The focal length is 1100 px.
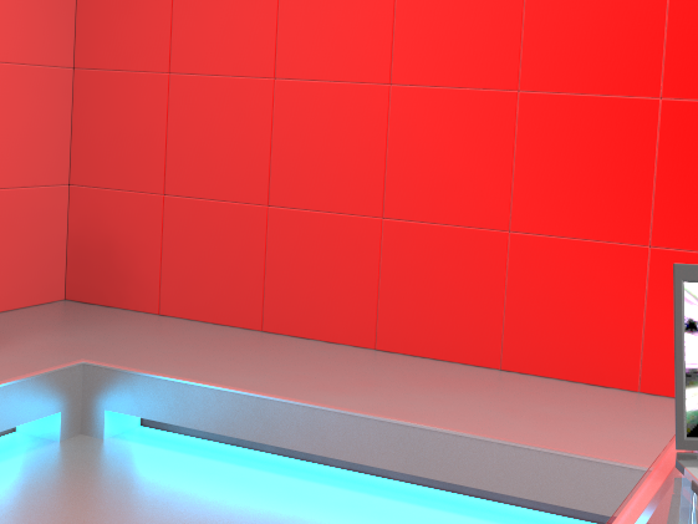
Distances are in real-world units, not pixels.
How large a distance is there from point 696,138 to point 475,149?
78cm

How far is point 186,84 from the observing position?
4472mm

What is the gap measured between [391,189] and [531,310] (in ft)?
2.26

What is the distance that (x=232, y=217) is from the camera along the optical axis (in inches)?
175

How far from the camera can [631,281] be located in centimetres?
372

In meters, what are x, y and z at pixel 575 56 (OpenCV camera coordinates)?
(0.78, -0.70, 3.72)

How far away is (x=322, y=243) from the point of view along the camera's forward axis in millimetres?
4256

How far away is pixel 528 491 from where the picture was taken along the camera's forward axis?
312 cm

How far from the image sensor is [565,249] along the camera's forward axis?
382 centimetres

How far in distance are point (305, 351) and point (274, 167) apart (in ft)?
2.42

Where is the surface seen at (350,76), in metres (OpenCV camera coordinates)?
(0.00, -0.70, 4.13)

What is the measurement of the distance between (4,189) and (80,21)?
80 centimetres

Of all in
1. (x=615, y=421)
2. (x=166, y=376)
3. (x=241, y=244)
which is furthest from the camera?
(x=241, y=244)

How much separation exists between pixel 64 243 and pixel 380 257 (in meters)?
1.50

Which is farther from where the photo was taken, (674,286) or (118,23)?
(118,23)

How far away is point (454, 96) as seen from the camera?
3.94 meters

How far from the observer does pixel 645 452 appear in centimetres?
310

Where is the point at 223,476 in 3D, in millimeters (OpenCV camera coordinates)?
(-387, 660, 3504)

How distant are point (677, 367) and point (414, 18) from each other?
2.66m

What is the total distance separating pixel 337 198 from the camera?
13.8ft

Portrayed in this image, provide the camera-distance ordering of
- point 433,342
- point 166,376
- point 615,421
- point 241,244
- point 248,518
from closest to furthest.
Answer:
1. point 248,518
2. point 615,421
3. point 166,376
4. point 433,342
5. point 241,244

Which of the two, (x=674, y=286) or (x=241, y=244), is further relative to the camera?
(x=241, y=244)

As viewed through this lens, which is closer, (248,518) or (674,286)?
(674,286)
